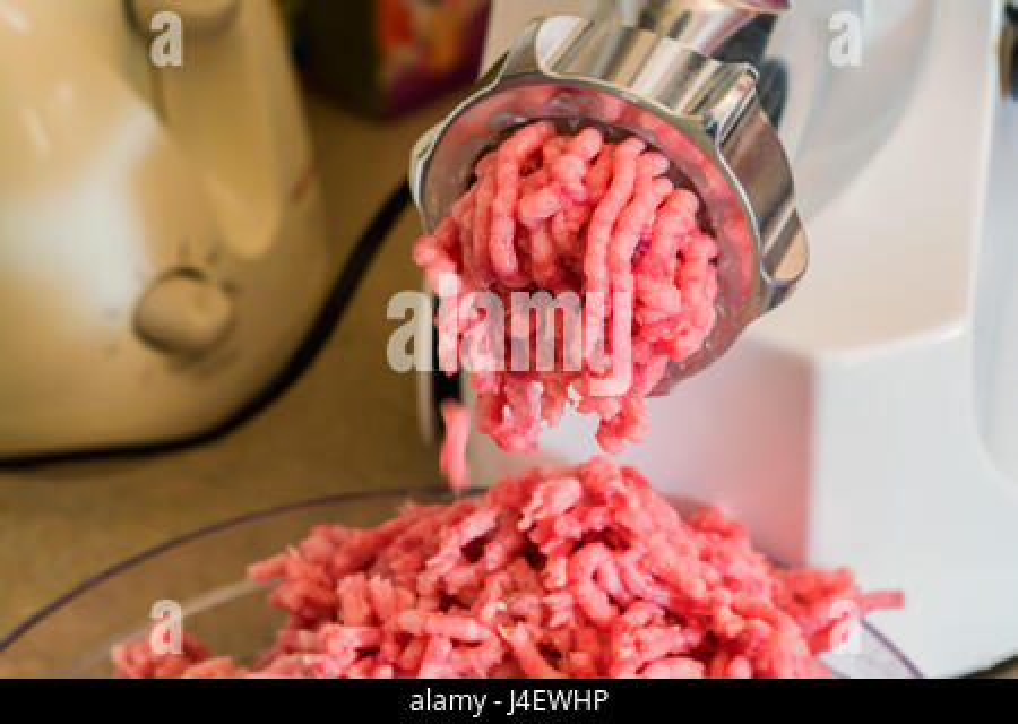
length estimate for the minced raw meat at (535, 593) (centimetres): 15
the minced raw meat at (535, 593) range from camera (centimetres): 40
